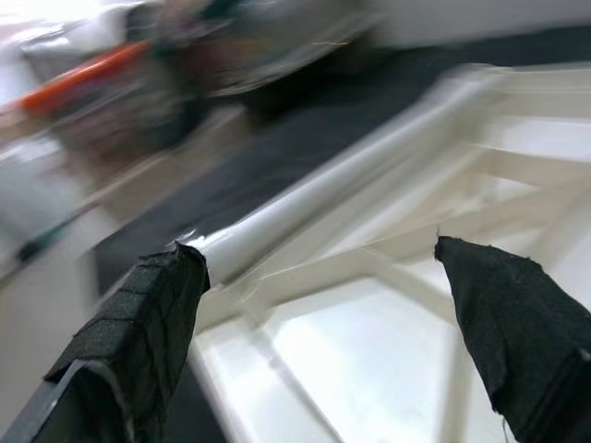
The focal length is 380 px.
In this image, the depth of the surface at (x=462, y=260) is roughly 0.093 m.
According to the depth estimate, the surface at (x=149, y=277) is 0.078 m from the camera.
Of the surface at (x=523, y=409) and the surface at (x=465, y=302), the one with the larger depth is the surface at (x=465, y=302).
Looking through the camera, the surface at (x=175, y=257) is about 0.088 m away.
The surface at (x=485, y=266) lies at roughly 0.082 m from the camera.
